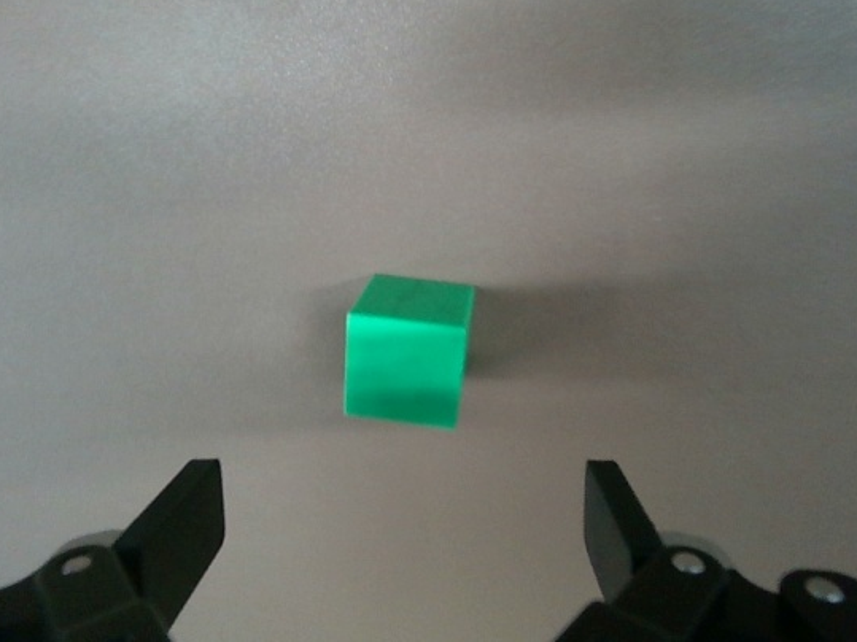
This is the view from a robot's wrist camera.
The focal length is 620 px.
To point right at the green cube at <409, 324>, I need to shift 0.0 inches right and 1.7 inches up.
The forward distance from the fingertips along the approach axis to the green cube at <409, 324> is 0.7 inches.
